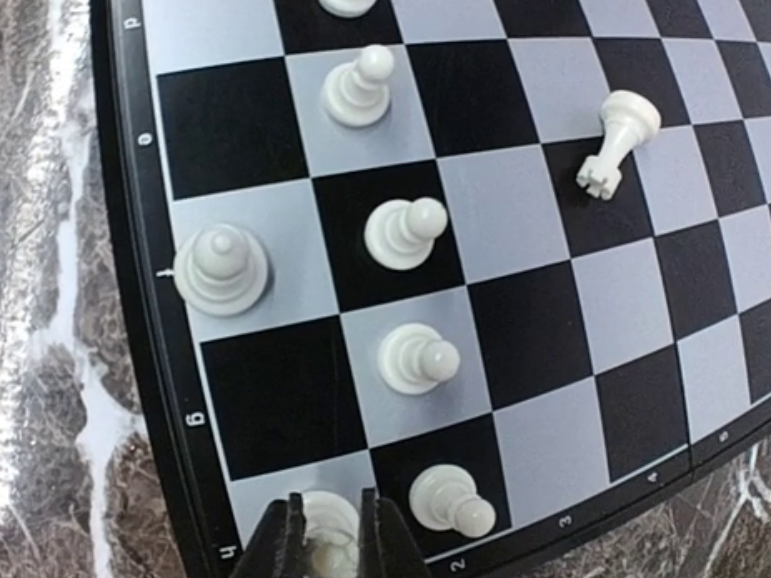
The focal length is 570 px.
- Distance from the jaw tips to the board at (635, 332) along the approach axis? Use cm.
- 5.3 centimeters
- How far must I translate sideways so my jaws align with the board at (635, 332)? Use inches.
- 3.3 inches to the right
